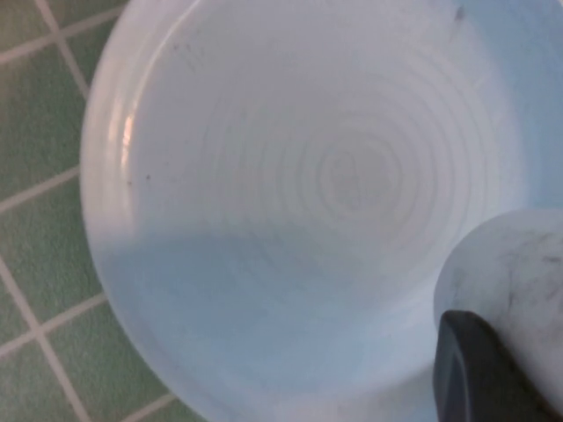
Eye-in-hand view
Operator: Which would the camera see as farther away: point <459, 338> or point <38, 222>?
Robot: point <38, 222>
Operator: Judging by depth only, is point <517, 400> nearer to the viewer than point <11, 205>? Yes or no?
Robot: yes
